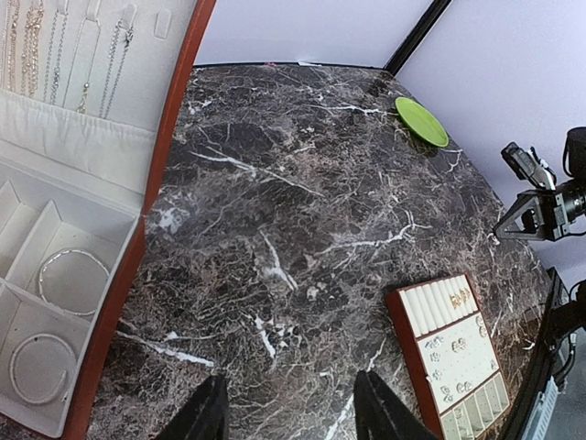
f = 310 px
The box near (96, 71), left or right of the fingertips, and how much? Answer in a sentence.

The left-right offset of the box near (96, 71) with respect to the end effector is 0.128 m left.

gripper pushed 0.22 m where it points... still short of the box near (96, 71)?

No

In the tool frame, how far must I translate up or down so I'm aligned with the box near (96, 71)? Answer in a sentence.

For the arm to point straight at the box near (96, 71), its up/down shift in gripper coordinates is 0.110 m up.

